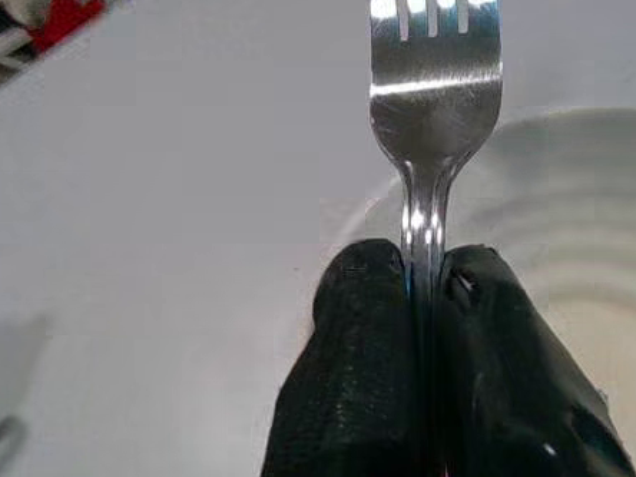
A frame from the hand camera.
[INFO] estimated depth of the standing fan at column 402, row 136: No standing fan in this image
[INFO] the fork camera depth: 113 mm
[INFO] measured depth of the bowl at column 623, row 307: 183 mm
